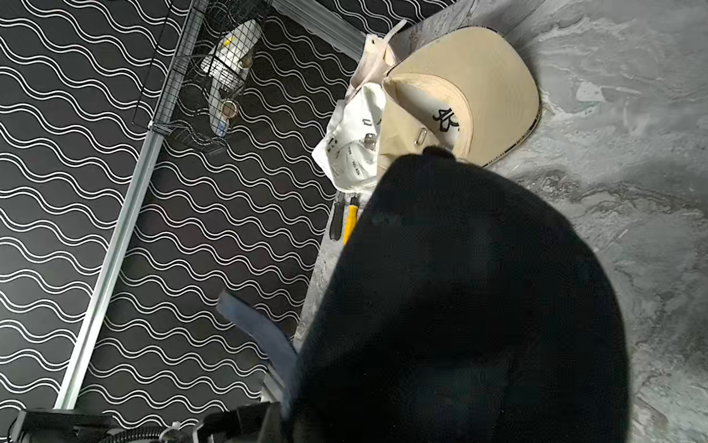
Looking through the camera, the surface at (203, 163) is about 72.2cm away.
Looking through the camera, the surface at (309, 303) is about 81.5cm away.
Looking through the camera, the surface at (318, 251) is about 89.1cm away.
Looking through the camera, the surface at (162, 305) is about 68.6cm away.
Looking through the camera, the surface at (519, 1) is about 57.8cm away.
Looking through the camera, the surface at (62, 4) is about 56.5cm away.
